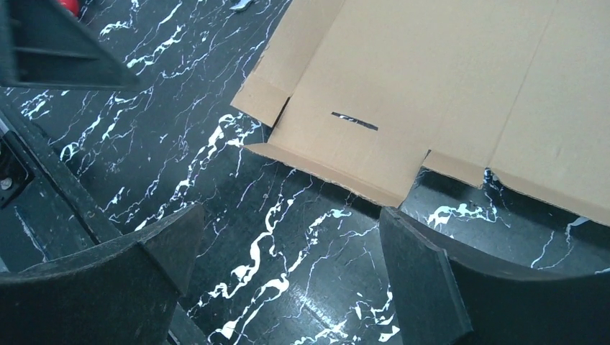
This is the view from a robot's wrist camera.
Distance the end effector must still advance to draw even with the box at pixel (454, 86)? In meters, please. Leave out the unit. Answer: 0.219
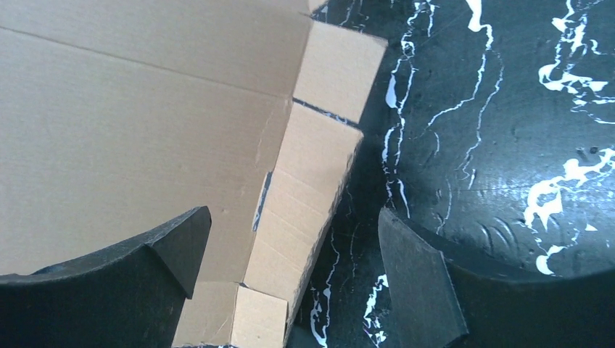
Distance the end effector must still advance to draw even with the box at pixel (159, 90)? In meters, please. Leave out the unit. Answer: 0.097
